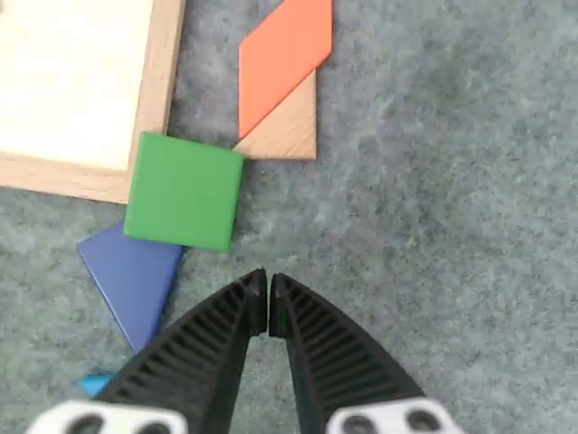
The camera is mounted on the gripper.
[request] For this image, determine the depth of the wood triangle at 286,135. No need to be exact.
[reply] Roughly 16 centimeters from the viewpoint.
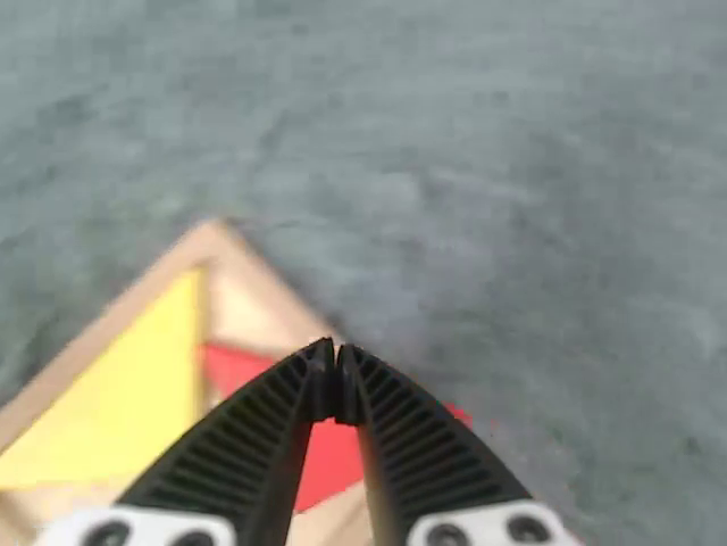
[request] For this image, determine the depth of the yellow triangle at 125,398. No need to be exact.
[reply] Roughly 18 centimeters from the viewpoint.
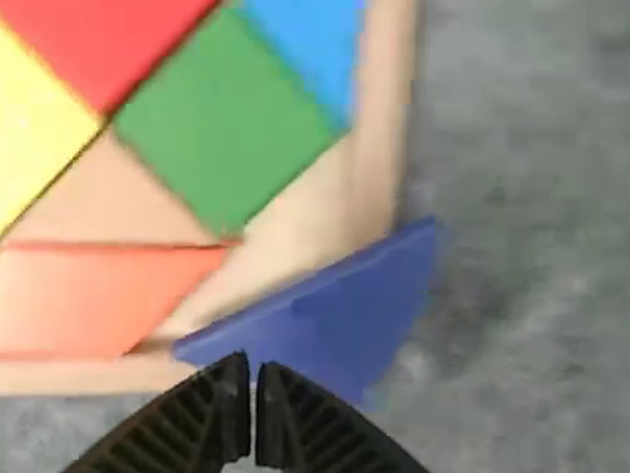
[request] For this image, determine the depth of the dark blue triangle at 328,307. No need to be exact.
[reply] Roughly 17 centimeters from the viewpoint.
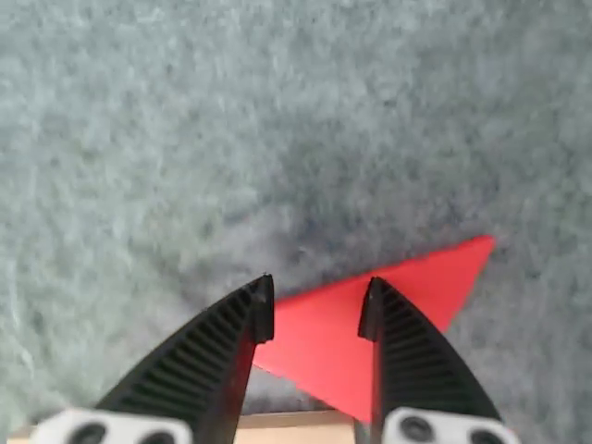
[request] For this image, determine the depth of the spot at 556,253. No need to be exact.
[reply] Roughly 13 centimeters from the viewpoint.
